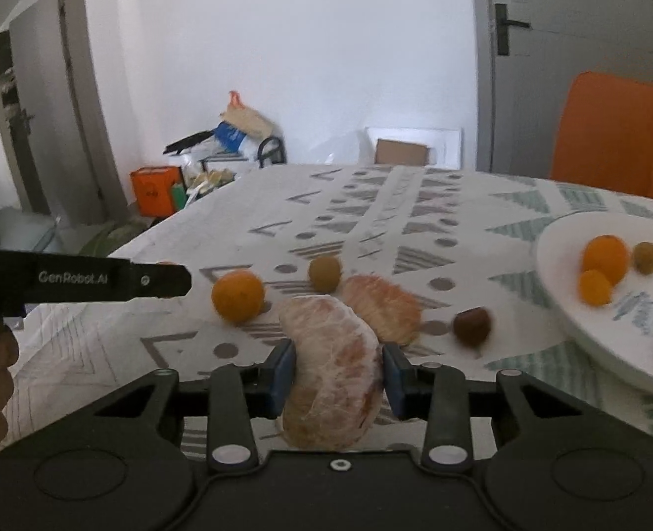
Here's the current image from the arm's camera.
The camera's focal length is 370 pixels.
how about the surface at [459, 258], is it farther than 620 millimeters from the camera No
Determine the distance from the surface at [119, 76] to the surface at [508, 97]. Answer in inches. 96.0 inches
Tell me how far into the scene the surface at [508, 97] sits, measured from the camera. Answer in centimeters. 131.3 centimeters
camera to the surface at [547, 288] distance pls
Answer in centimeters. 18.5 centimeters
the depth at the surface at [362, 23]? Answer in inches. 55.5 inches
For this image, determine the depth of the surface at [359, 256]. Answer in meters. 0.304 meters
